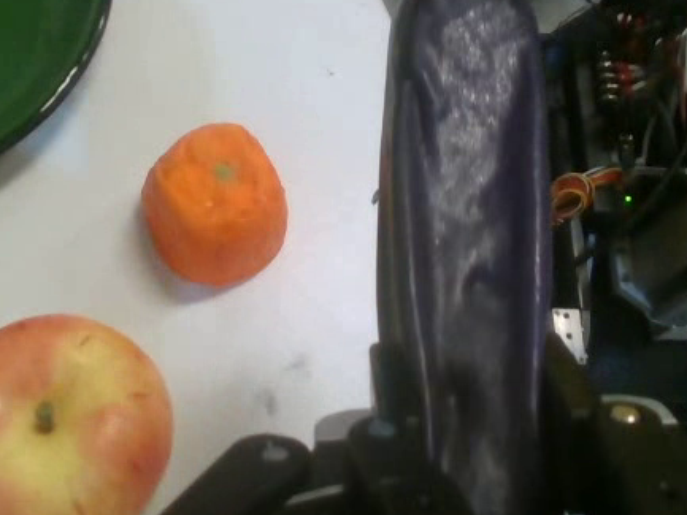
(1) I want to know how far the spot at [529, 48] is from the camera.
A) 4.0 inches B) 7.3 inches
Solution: B) 7.3 inches
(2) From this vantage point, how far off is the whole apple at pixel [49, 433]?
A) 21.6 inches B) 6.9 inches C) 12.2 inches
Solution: C) 12.2 inches
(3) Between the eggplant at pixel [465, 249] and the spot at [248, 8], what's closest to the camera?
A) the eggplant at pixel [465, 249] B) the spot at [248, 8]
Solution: A) the eggplant at pixel [465, 249]
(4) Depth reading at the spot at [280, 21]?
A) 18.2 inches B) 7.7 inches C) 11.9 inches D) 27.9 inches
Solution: A) 18.2 inches
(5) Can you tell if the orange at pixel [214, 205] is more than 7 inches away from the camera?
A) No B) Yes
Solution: B) Yes
